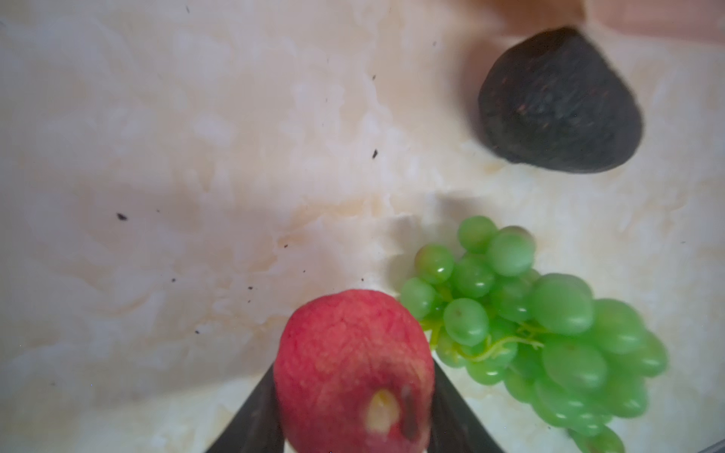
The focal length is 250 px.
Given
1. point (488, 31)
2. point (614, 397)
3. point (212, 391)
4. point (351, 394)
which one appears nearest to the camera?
point (351, 394)

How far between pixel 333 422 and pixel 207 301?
0.085 metres

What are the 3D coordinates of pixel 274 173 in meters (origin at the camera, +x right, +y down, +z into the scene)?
(-0.039, -0.024, 0.125)

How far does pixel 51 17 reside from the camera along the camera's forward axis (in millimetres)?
102

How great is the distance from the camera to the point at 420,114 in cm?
14.4

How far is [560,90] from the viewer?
10.9 centimetres

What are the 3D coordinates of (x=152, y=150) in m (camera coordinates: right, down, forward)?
(-0.089, -0.031, 0.112)

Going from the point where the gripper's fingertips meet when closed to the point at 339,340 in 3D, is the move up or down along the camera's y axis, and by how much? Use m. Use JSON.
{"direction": "up", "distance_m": 0.022}

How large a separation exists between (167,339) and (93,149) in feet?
0.271

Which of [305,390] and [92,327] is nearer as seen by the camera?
[305,390]

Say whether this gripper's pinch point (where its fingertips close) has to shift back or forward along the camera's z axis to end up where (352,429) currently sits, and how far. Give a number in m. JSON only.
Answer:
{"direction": "back", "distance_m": 0.030}

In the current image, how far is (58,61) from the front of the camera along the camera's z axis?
103mm

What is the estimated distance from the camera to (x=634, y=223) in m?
0.190

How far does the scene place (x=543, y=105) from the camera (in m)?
0.112

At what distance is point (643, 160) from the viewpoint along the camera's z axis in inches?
7.50

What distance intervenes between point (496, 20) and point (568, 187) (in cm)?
11.2

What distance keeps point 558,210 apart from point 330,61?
17.0 centimetres

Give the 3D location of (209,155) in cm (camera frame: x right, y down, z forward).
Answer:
(-6.7, -3.1, 11.8)

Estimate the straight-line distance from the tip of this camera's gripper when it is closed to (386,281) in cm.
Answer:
5.5

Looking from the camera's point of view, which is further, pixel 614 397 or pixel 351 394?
pixel 614 397

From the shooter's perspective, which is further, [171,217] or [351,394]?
[171,217]

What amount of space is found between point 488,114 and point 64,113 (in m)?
0.189

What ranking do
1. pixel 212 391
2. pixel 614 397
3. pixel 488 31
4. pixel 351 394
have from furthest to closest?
1. pixel 488 31
2. pixel 212 391
3. pixel 614 397
4. pixel 351 394

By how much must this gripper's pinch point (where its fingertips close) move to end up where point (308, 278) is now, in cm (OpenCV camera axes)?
(-2.2, -2.6, 3.6)

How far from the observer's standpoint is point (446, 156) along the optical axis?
148mm

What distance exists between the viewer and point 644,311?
19.4 centimetres

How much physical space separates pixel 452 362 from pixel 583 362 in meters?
0.047
